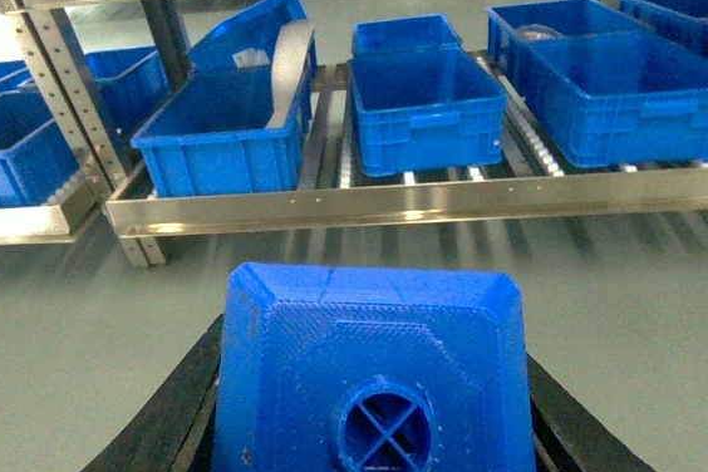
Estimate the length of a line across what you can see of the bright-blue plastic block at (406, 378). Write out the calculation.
True span ≈ 4.3 cm
Edges: (219, 378), (527, 378)
Span in pixels = 527 − 219 = 308 px
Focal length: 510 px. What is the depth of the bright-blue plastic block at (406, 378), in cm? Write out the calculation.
Depth = focal length × true span ÷ span in pixels = 510 × 4.3 ÷ 308 = 7.1 cm
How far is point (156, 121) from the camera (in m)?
1.192
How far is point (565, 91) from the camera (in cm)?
111.5
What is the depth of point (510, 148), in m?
1.163
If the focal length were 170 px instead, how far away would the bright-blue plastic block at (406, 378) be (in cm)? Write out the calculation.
Depth = focal length × true span ÷ span in pixels = 170 × 4.3 ÷ 308 = 2.4 cm
